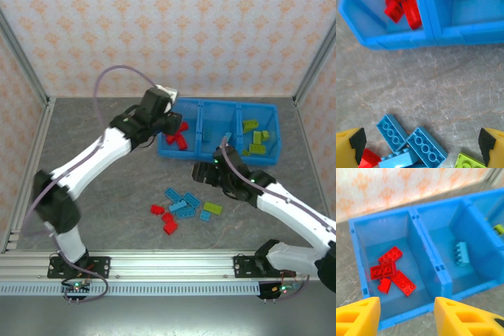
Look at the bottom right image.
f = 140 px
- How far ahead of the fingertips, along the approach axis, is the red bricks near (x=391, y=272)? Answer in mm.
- 216 mm
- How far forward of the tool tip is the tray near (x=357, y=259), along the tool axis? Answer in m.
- 0.164 m
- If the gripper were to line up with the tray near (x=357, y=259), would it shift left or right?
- Left
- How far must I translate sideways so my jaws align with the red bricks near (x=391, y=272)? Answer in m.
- Left: 0.039 m
